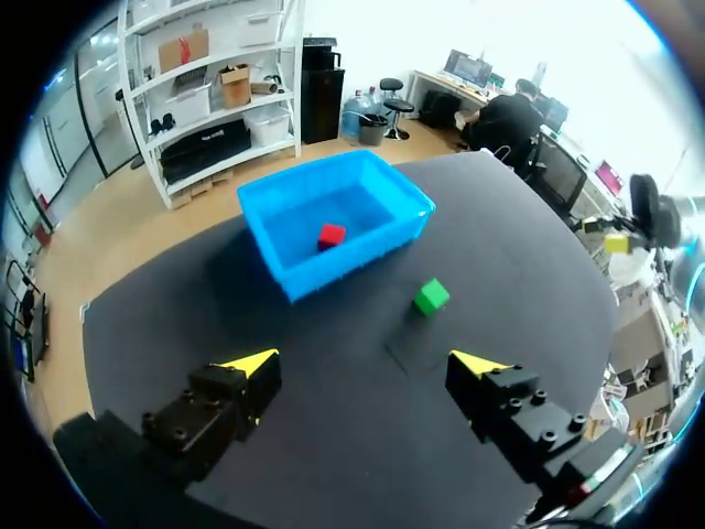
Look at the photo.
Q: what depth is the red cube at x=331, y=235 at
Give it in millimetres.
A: 295 millimetres
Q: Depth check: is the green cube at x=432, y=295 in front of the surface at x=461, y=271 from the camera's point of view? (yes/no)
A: yes
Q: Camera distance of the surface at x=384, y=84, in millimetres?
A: 1675 millimetres
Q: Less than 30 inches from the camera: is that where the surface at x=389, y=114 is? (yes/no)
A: no
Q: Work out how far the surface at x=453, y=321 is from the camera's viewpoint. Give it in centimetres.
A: 28.8 centimetres
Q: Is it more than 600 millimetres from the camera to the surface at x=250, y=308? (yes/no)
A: no
